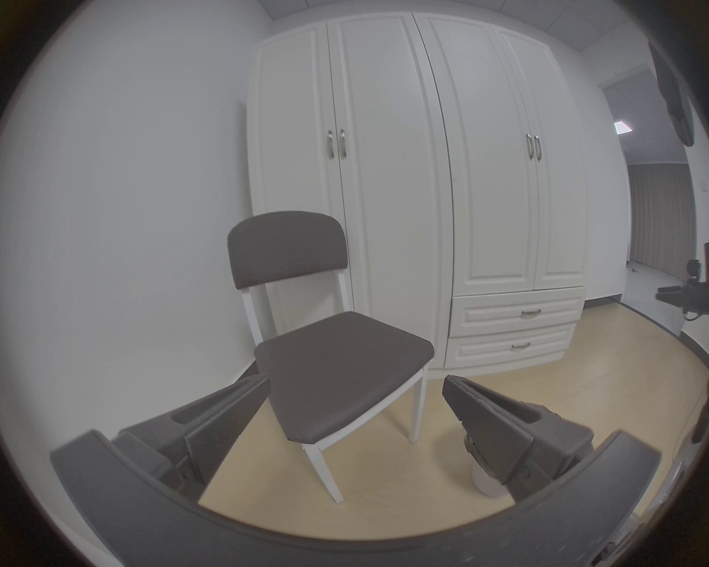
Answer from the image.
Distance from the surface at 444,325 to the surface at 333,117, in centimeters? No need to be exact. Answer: It's about 94 centimeters.
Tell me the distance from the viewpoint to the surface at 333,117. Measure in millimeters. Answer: It's roughly 582 millimeters from the lens.
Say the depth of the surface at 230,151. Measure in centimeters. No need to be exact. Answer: Looks like 79 centimeters.
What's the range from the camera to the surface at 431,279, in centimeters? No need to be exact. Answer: The surface at 431,279 sits about 71 centimeters away.
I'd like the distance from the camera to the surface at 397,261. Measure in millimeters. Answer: Maybe 711 millimeters.
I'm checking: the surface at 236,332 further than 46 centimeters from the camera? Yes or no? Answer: yes
